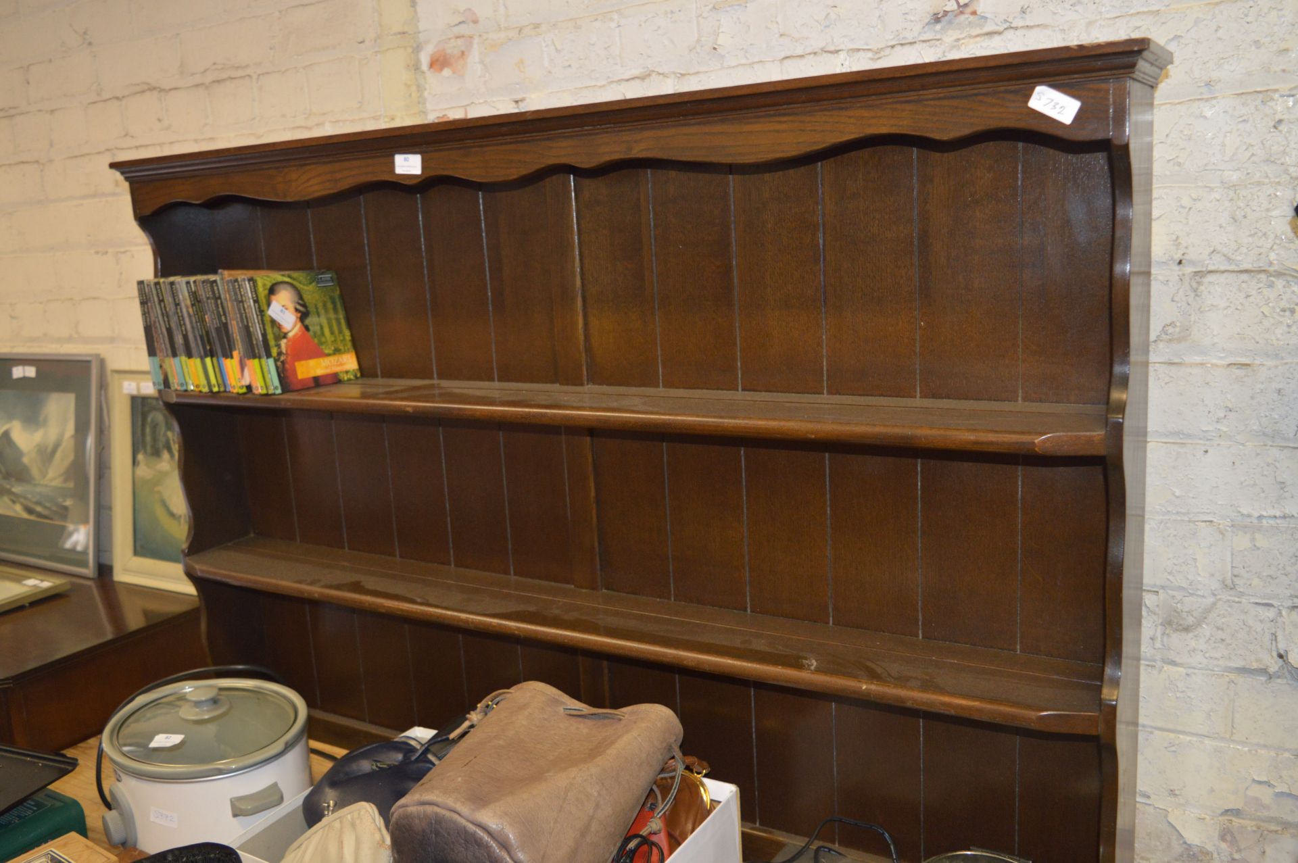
Along the camera's viewing axis, the navy leather handbag located at (382, 771) is one hundred seventy-one centimetres out.
The span of the white slow cooker from edge to edge is twenty-eight centimetres.
Based on the photo, the length of the slow cooker lid is estimated at twenty-six centimetres.
